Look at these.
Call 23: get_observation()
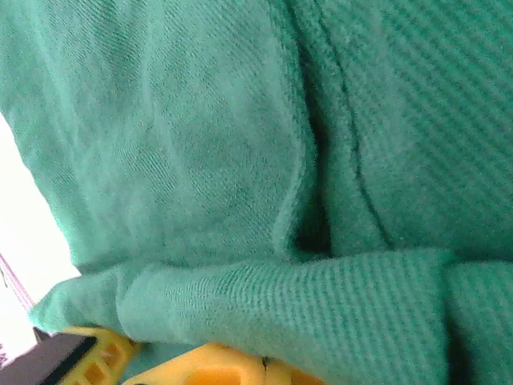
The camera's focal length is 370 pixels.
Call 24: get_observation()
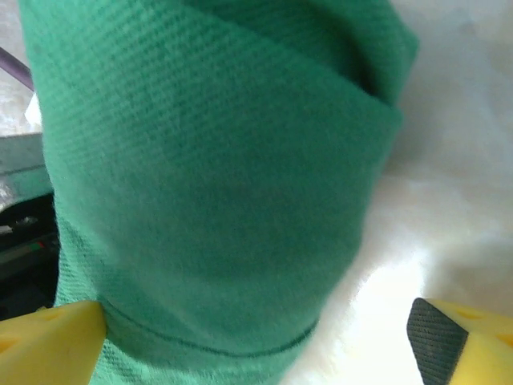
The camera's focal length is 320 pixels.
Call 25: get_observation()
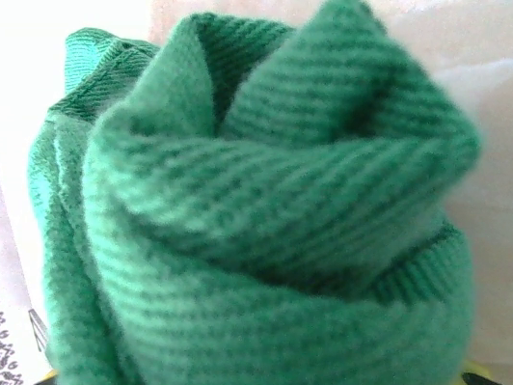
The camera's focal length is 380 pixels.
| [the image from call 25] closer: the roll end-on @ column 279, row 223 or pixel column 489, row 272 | The roll end-on @ column 279, row 223. |
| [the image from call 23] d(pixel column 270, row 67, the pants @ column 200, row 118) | 28 millimetres. |
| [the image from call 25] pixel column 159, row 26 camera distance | 150 millimetres. |
